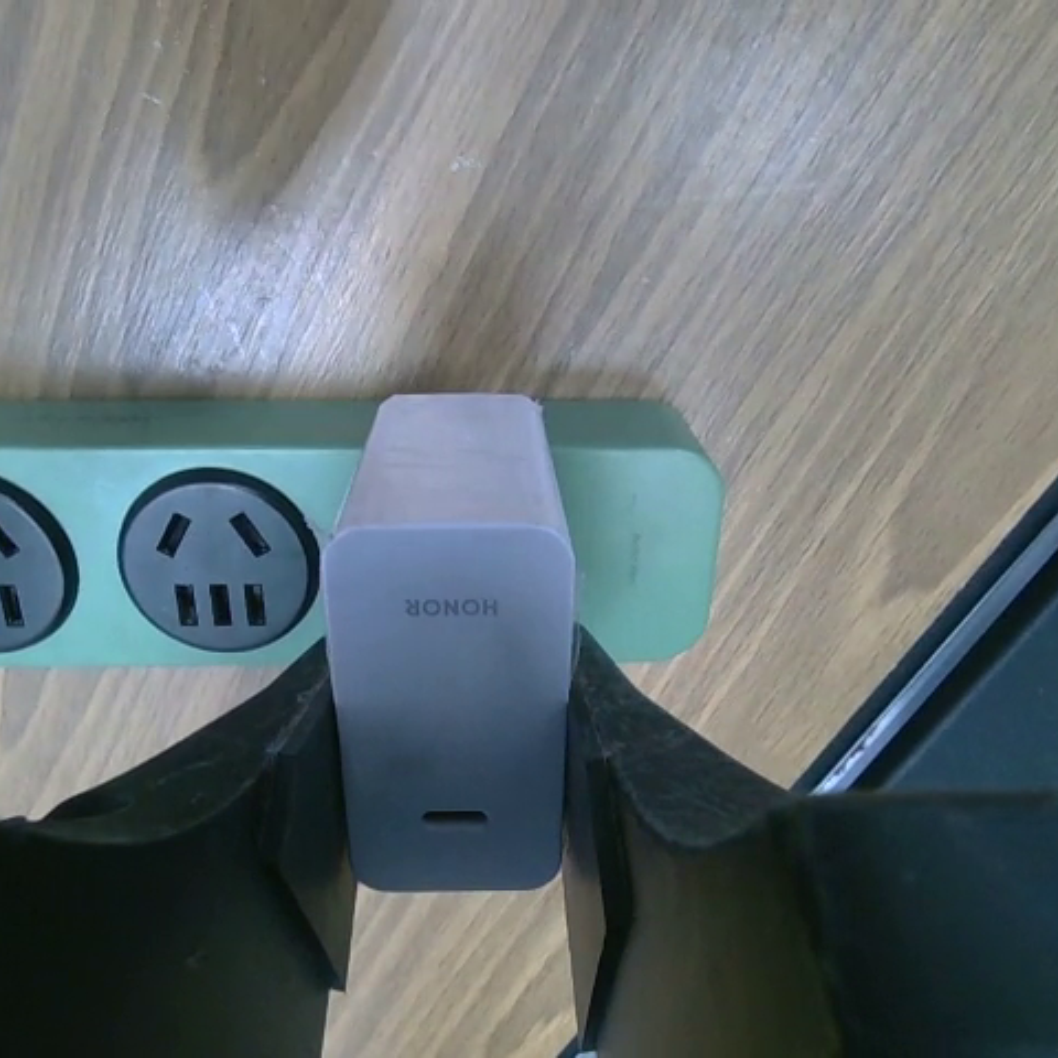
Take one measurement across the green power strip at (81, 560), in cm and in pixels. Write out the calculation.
Physical span ≈ 5.0 cm
Opposite edges: (80, 405), (82, 665)
Apparent span = sqrt((82 - 80)^2 + (665 - 405)^2) = 260 px
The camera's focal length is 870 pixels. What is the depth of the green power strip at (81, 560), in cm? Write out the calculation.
Depth = focal length * physical span / apparent span = 870 * 5.0 / 260 = 16.7 cm
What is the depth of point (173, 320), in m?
0.169
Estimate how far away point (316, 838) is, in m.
0.098
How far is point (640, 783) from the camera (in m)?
0.079
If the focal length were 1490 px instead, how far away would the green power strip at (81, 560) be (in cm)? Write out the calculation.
Depth = focal length * physical span / apparent span = 1490 * 5.0 / 260 = 28.7 cm
